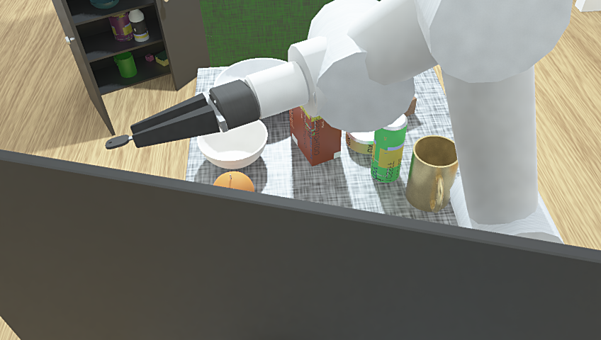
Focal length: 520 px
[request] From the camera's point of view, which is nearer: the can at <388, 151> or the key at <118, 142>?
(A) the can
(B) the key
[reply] B
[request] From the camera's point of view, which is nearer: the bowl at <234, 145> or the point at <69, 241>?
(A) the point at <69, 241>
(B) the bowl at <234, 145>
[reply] A
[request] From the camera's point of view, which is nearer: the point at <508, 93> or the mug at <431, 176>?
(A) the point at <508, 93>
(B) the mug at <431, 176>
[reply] A
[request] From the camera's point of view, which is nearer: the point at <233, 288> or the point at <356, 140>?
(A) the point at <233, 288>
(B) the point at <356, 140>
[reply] A
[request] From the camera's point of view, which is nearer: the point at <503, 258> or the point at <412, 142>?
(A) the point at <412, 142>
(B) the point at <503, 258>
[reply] B
